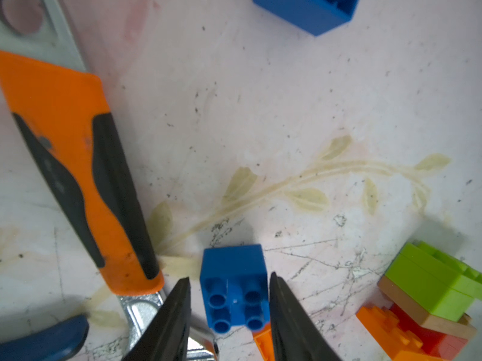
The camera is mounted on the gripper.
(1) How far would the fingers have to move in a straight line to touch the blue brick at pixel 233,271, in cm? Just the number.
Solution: 0.8
